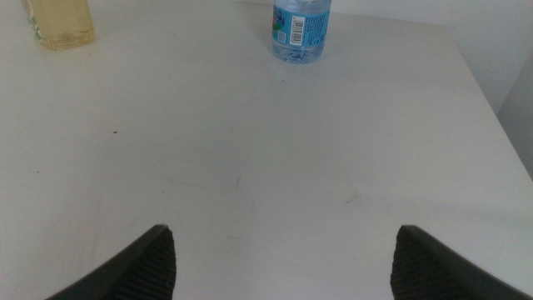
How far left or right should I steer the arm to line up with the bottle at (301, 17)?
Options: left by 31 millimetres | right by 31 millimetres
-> right by 31 millimetres
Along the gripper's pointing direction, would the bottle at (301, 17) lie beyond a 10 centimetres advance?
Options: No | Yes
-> Yes
